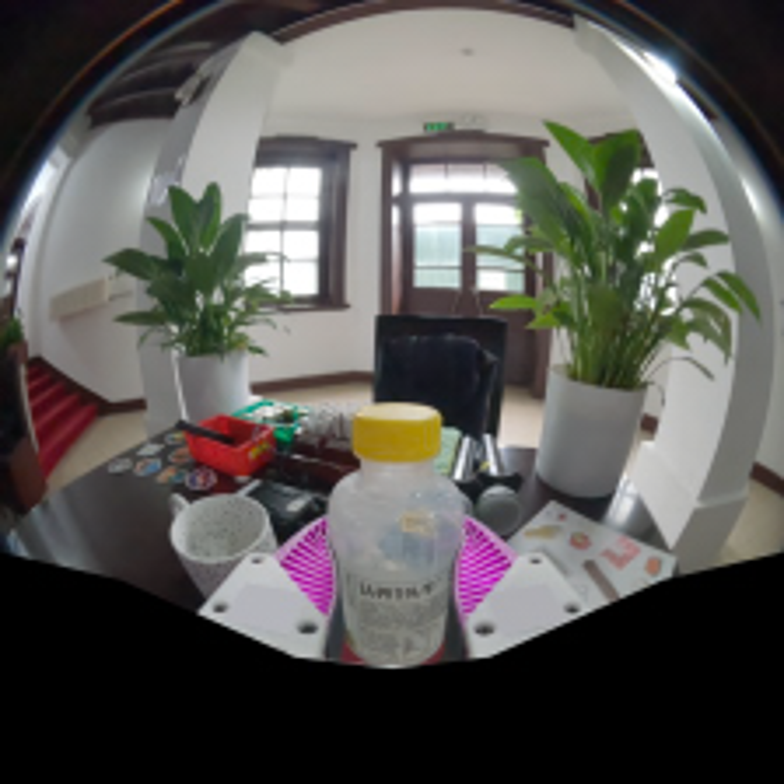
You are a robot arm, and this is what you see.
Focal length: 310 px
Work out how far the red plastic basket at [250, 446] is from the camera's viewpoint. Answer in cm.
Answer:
40.0 centimeters
